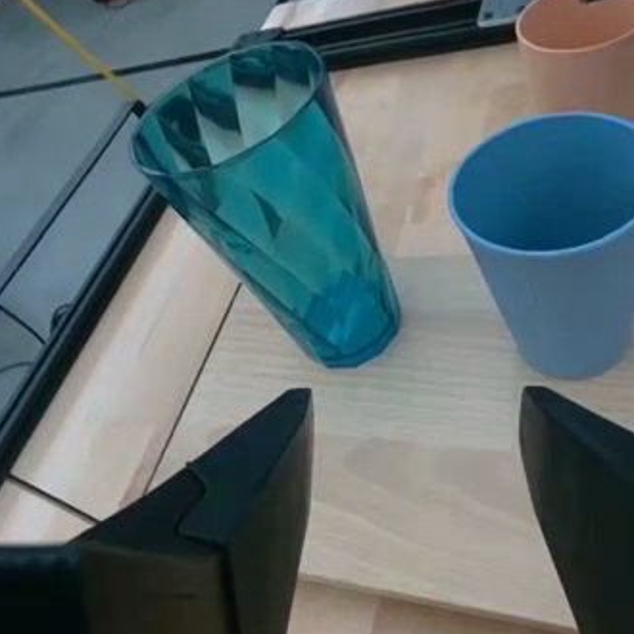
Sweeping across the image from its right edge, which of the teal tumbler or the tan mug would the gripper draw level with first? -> the tan mug
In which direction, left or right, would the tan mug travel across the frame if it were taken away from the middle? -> right
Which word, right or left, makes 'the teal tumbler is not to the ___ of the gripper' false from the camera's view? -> left
